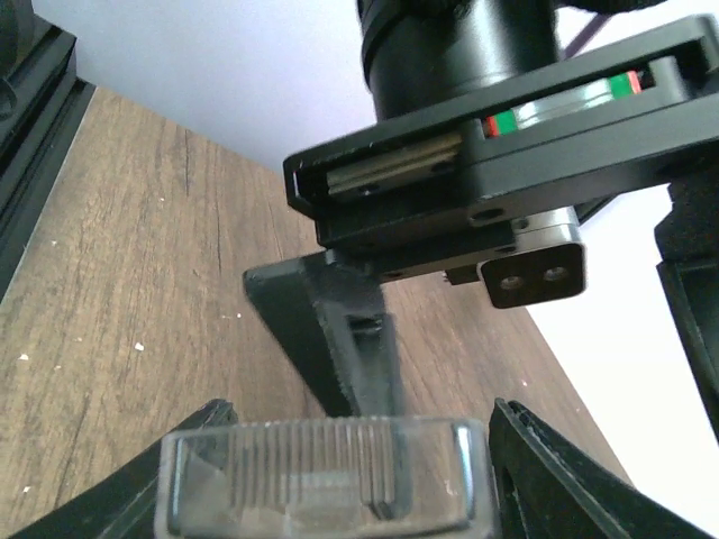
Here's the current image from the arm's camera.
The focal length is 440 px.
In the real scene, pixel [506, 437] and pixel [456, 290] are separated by 56 centimeters, point to point.
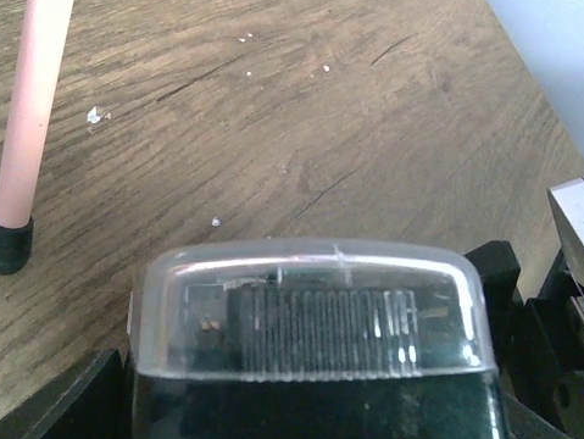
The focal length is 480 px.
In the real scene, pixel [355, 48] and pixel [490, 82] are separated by 18 centimeters, point to point.
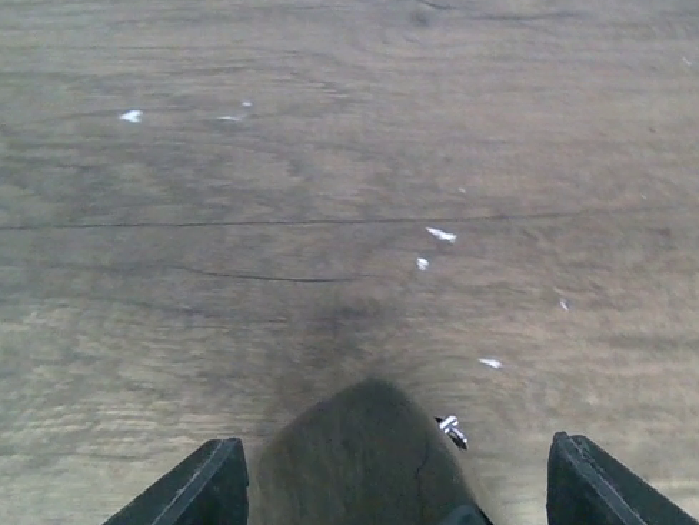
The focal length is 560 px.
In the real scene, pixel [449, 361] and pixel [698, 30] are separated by 27 centimeters, point to point.
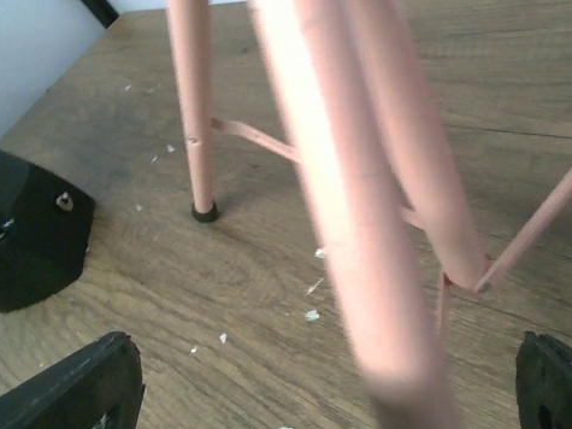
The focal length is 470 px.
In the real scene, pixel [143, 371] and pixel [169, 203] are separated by 15 centimeters, point to point.
